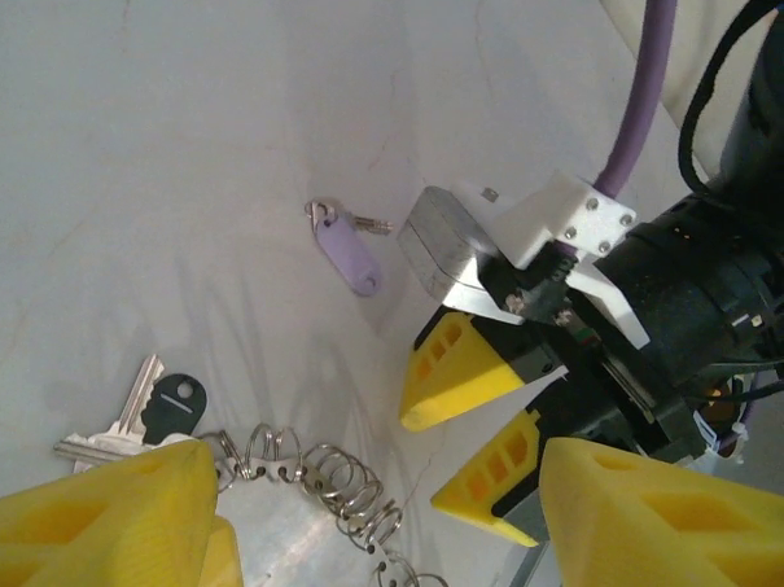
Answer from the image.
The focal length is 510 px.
Query: From the camera's view, which way should the silver key seen at column 138, row 395 not be slid if it is meant to get closer to the lilac key seen at column 347, row 253 sideways: right or left?
Result: Left
Query: After a 90-degree clockwise rotation of the image, is the lilac key seen at column 347, row 253 positioned above or below the silver key seen at column 138, row 395?
Result: Below
